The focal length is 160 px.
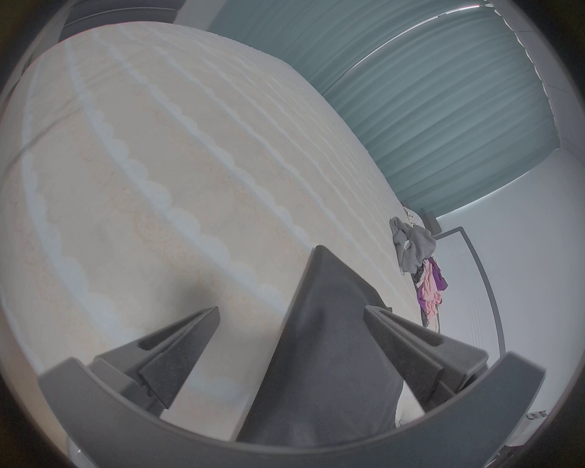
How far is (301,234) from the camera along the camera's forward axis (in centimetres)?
17.3

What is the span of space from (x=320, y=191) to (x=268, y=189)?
4.09 inches

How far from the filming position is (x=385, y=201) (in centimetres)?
62.8

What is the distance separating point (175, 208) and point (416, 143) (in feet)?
5.595

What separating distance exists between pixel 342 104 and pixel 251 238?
61.17 inches

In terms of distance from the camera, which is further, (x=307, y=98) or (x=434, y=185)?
(x=434, y=185)

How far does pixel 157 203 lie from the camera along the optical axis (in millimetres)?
88

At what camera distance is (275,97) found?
0.948ft

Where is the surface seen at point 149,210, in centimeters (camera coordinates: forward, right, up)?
(8.3, -9.5, 1.6)

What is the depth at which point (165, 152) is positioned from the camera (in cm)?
10.1

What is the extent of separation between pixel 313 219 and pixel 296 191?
0.138 feet

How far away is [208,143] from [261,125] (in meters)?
0.109

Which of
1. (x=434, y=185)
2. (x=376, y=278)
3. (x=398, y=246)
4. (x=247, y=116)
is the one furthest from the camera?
(x=434, y=185)

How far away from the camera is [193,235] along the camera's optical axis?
10.0 cm

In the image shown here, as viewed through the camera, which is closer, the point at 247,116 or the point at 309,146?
the point at 247,116

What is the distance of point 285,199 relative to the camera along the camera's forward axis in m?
0.178

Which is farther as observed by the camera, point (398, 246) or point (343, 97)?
point (343, 97)

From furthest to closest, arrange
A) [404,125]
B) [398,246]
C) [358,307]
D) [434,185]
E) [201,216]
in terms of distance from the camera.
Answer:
[434,185]
[404,125]
[398,246]
[358,307]
[201,216]

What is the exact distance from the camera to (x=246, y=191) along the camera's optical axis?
14.5cm

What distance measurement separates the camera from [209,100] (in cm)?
15.3

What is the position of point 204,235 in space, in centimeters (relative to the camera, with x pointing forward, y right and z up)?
(10.5, -6.3, -0.1)

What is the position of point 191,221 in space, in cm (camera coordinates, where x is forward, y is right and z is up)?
(10.2, -7.2, 0.9)

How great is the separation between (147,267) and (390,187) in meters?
1.340
